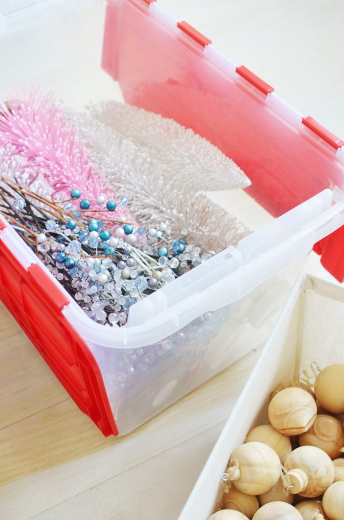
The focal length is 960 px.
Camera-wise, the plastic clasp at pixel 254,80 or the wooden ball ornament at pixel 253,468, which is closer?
the wooden ball ornament
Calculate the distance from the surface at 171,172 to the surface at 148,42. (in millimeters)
229 millimeters
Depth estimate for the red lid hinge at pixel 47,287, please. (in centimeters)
101.5 centimeters
